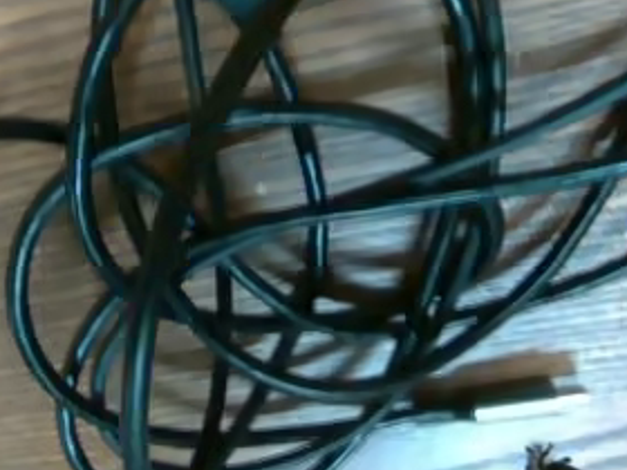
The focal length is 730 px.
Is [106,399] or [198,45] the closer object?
[198,45]

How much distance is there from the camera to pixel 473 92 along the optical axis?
16.7 cm

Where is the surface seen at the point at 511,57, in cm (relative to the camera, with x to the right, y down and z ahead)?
(4.3, -3.9, 17.0)

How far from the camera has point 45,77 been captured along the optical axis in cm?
17.3

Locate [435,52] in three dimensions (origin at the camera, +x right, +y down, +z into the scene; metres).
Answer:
(0.026, -0.041, 0.170)

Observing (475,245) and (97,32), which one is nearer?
(97,32)

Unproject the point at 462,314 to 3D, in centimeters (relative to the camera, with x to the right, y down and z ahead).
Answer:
(3.6, 2.0, 18.9)

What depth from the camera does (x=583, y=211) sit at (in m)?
0.178

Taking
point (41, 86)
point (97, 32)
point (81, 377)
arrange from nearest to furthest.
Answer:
point (97, 32) < point (41, 86) < point (81, 377)

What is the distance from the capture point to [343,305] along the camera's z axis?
19.6 centimetres

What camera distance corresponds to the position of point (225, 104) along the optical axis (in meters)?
0.151

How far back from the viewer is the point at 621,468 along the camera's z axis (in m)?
0.216

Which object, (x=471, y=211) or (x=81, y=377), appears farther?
(x=81, y=377)

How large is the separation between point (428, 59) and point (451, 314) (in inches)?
2.41

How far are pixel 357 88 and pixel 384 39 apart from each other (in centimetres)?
1.2

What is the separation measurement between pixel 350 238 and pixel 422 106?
37mm

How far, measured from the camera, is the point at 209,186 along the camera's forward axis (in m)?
0.181

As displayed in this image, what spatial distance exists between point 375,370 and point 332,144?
0.066 m

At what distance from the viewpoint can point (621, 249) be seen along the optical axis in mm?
189

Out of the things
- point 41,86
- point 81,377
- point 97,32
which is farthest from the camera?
point 81,377

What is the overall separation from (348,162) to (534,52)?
47 mm

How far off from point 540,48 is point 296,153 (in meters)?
0.058

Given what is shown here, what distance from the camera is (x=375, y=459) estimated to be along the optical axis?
0.218 metres
